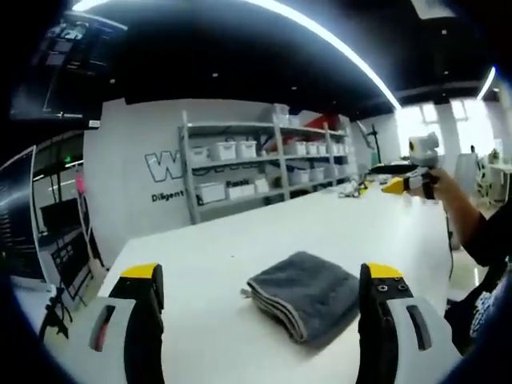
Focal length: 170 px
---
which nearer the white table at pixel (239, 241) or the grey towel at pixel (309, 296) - The grey towel
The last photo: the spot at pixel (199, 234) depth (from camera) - 3 feet
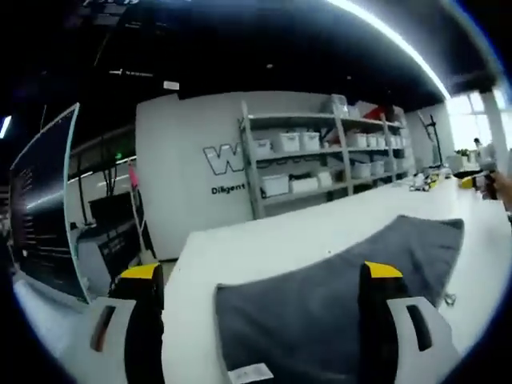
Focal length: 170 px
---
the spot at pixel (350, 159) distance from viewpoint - 10 feet
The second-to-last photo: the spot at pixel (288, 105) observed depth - 12 feet
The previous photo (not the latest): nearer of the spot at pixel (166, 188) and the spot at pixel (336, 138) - The spot at pixel (166, 188)
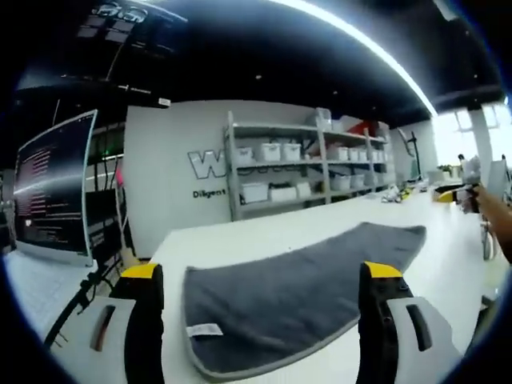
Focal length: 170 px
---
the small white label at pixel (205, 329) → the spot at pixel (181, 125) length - 9 feet
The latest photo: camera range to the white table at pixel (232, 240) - 2 feet
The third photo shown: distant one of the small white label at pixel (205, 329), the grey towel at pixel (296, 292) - The grey towel
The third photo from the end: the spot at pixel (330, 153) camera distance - 12 feet
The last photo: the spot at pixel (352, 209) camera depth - 3 feet
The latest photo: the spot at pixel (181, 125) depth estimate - 8 feet
